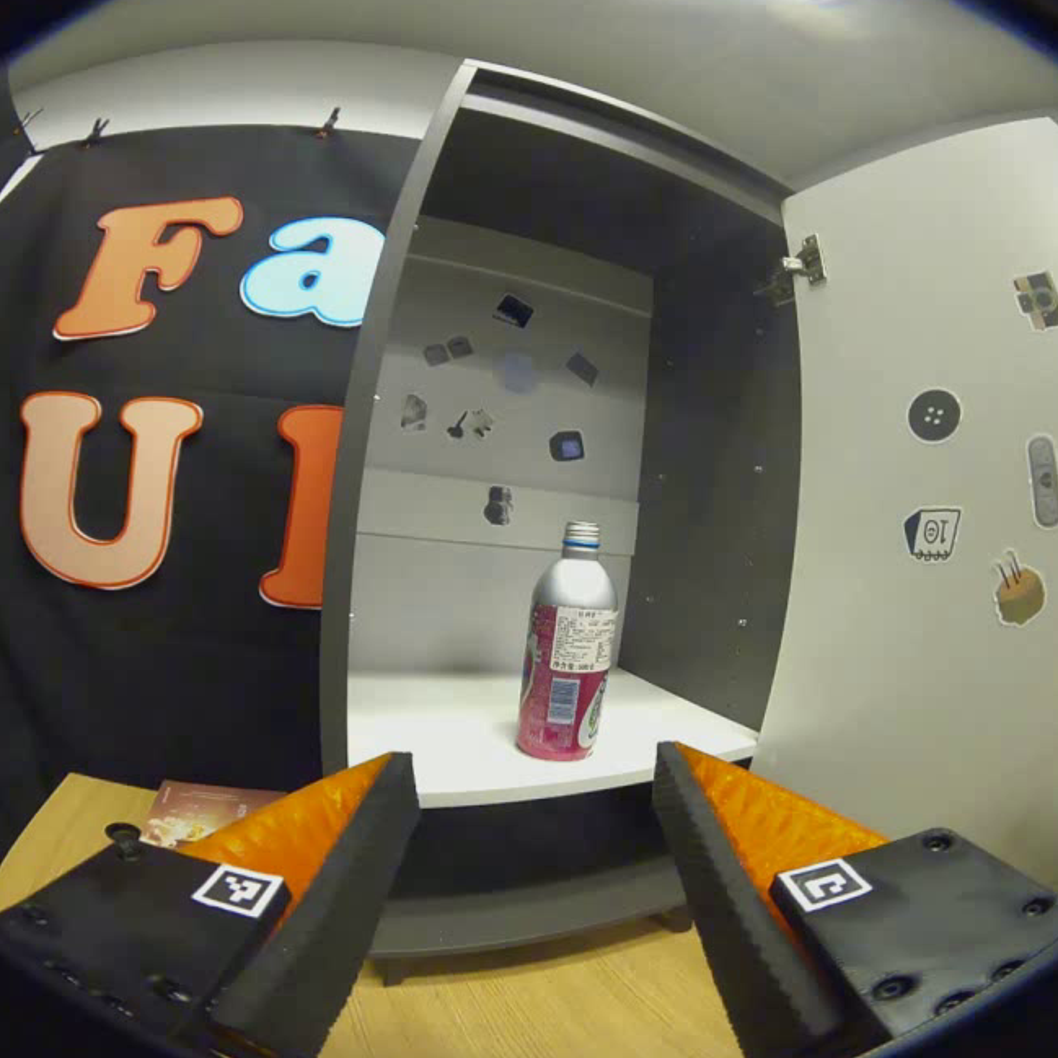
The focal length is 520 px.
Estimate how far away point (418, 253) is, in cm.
55.0
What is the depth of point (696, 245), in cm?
51.6
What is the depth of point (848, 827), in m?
0.083
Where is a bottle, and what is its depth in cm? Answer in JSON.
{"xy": [571, 638], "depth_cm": 35.4}
